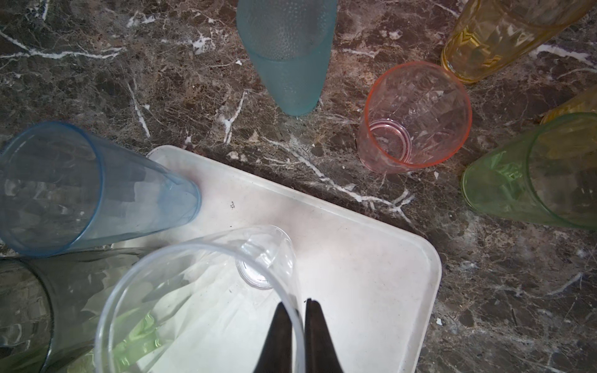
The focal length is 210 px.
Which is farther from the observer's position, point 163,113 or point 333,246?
point 163,113

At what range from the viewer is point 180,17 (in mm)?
304

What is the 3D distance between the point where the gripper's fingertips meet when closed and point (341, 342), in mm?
193

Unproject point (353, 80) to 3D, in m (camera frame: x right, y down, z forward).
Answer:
(0.075, -0.137, 0.273)

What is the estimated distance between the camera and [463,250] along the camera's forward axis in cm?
24.3

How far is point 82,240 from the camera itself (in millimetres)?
134

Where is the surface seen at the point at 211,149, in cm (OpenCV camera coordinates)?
(-11.3, -5.4, 28.2)

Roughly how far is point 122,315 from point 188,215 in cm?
17.3

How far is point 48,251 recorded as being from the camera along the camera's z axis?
0.131m

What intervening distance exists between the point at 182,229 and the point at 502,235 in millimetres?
385

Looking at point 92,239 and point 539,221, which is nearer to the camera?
point 92,239

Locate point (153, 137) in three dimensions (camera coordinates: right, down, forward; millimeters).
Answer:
(-198, -72, 291)

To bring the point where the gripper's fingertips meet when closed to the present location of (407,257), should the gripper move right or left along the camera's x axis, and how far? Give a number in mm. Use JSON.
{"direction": "right", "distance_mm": 132}

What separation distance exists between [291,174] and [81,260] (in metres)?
0.205

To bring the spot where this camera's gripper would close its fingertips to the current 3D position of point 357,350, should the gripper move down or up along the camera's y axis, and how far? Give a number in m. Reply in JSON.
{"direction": "down", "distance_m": 0.119}

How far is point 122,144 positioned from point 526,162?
17.51 inches

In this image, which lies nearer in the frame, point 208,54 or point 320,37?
point 320,37

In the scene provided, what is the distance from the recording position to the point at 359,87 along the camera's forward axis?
0.271 meters

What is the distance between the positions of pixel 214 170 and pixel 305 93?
148 mm

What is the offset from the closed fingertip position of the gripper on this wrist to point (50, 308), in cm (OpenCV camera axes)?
(-15.0, 1.6, 3.5)

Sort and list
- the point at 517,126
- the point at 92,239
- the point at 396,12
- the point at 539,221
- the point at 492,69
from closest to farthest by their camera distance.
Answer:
the point at 92,239, the point at 539,221, the point at 492,69, the point at 517,126, the point at 396,12

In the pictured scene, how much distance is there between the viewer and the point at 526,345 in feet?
0.750

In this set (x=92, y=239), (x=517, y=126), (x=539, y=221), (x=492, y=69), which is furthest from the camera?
(x=517, y=126)

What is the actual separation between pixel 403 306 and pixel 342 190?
5.61 inches

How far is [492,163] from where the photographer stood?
0.199m

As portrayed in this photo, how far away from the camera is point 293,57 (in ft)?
0.526

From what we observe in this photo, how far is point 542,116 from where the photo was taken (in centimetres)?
24.8
